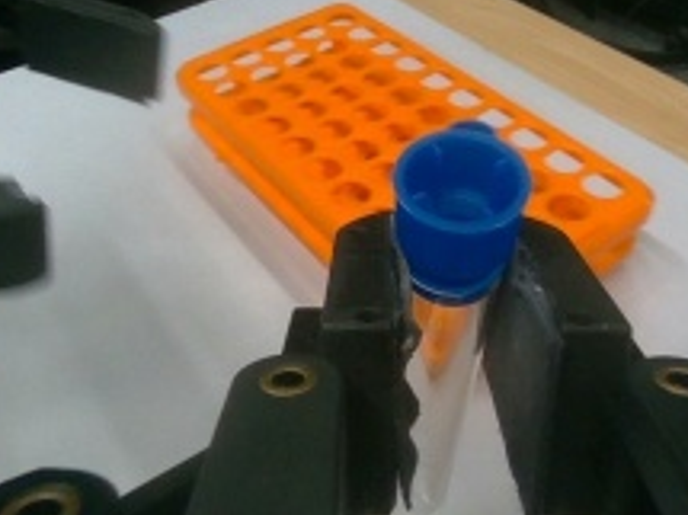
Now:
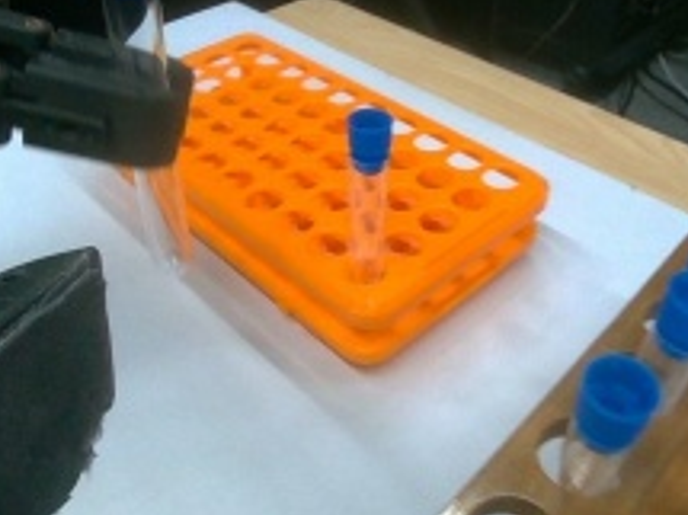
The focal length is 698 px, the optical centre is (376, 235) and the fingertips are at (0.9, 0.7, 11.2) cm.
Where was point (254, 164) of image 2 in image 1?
[344, 151]
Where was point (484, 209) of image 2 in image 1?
[584, 220]
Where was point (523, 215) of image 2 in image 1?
[625, 229]
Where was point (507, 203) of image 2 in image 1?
[609, 214]
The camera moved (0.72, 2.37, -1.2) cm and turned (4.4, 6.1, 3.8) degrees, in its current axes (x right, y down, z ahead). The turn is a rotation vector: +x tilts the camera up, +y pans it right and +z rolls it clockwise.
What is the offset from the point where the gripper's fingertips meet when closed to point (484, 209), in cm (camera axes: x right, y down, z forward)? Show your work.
Same point in image 1: (584, 220)
Lens distortion: small
Corrected for the turn = (584, 220) rotated by (-4.4, -6.1, -3.8) degrees = (506, 262)
Disparity in y = 262 - 209 = 53 px
Pixels from centre = 262 - 235 = 27 px
Depth = (focal length * move down - pixels from centre * move ahead) / disparity = (698 * 2.37 - 27 * (-1.2)) / 53 = (1654.26 - (-32.4)) / 53 = 1686.66 / 53 = 31.8 cm
Right of the camera = (x - centre x) * depth / focal length = (484 - 376) * 31.8 / 698 = 4.9 cm
Down from the camera = (y - centre y) * depth / focal length = (209 - 235) * 31.8 / 698 = -1.2 cm
From the fingertips = (right, down, depth) - fingertips = (4.9, -1.2, 31.8) - (0.9, 0.7, 11.2) = (4.0, -1.9, 20.6) cm
Would closing now pinch that exact spot? no
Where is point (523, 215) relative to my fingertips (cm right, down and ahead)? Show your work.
Same point in image 1: (625, 229)
Lens distortion: small
Corrected for the turn = (625, 229) rotated by (-4.4, -6.1, -3.8) degrees = (545, 268)
Disparity in y = 268 - 215 = 53 px
Pixels from centre = 268 - 235 = 33 px
Depth = (focal length * move down - pixels from centre * move ahead) / disparity = (698 * 2.37 - 33 * (-1.2)) / 53 = (1654.26 - (-39.6)) / 53 = 1693.86 / 53 = 32.0 cm
Right of the camera = (x - centre x) * depth / focal length = (523 - 376) * 32.0 / 698 = 6.7 cm
Down from the camera = (y - centre y) * depth / focal length = (215 - 235) * 32.0 / 698 = -0.9 cm
From the fingertips = (right, down, depth) - fingertips = (6.7, -0.9, 32.0) - (0.9, 0.7, 11.2) = (5.8, -1.6, 20.8) cm
Would closing now pinch that exact spot? no
